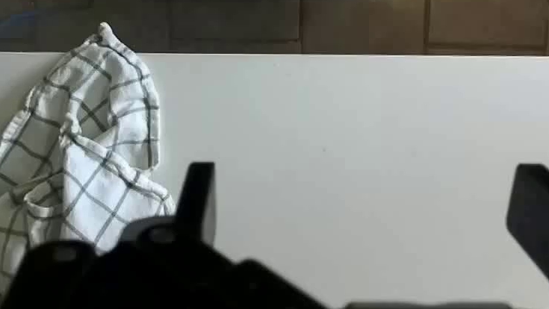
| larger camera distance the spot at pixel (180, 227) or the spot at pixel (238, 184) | The spot at pixel (238, 184). |
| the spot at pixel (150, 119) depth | 54.5 cm. |
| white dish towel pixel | (92, 169) |
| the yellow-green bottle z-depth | Not in this picture. |
